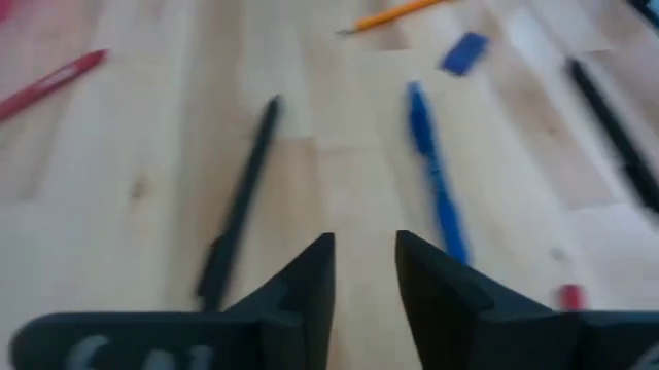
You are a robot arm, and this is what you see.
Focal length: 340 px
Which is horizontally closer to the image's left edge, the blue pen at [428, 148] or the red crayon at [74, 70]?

The red crayon.

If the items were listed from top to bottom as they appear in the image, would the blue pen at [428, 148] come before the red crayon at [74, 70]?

No.

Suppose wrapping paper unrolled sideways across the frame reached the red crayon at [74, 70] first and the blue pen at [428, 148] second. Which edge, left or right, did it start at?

Left.

